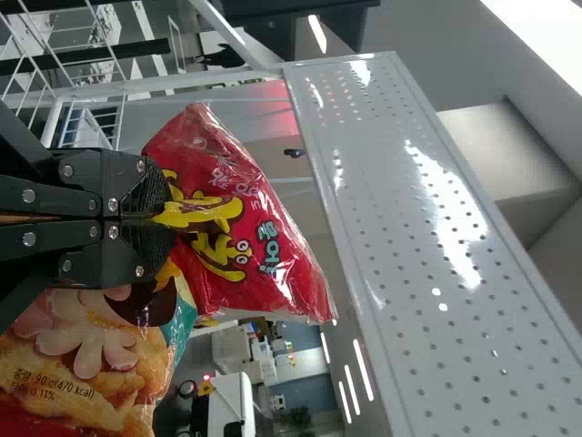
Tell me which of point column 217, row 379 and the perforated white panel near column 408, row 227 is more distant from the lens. point column 217, row 379
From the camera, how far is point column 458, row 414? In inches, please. roughly 11 inches
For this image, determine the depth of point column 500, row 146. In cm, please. roughly 185 centimeters
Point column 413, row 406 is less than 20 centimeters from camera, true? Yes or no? no
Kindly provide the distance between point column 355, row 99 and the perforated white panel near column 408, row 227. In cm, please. roughly 22 centimeters
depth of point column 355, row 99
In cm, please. roughly 52 centimeters
